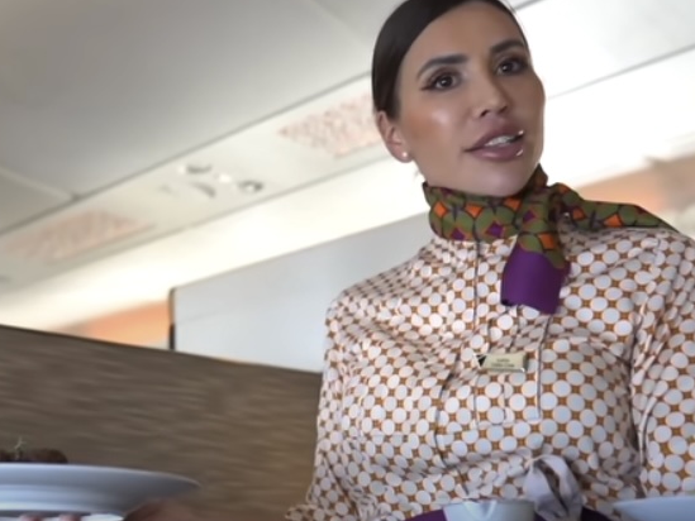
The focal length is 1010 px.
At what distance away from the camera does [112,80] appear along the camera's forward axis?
7.13 ft

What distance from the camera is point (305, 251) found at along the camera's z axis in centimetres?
168

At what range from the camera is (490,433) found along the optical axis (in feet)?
2.84

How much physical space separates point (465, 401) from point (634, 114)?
1.72 meters

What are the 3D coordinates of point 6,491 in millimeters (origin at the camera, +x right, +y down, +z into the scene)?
(-238, 162, 697)

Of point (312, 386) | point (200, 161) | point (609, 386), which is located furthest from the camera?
point (200, 161)

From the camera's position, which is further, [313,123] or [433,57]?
[313,123]

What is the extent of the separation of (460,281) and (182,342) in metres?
0.94

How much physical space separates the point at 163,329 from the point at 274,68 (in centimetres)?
203

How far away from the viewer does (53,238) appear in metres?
3.18

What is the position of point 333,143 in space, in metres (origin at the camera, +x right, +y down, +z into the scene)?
(-0.04, -0.30, 2.56)

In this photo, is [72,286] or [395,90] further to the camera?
[72,286]

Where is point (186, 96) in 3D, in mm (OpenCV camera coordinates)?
(-363, -370, 2266)

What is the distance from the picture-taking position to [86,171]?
2.63 meters

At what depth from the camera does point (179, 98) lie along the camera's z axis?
2273 millimetres

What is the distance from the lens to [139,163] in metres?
2.61

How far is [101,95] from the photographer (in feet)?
7.33

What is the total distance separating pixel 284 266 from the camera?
1.69 m

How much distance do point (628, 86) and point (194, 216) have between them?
1.35 metres

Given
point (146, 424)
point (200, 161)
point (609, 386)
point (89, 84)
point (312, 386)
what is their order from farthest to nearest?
point (200, 161)
point (89, 84)
point (312, 386)
point (146, 424)
point (609, 386)

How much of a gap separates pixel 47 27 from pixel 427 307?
1.29 m

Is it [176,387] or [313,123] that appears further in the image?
[313,123]

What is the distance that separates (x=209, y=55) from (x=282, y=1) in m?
0.24
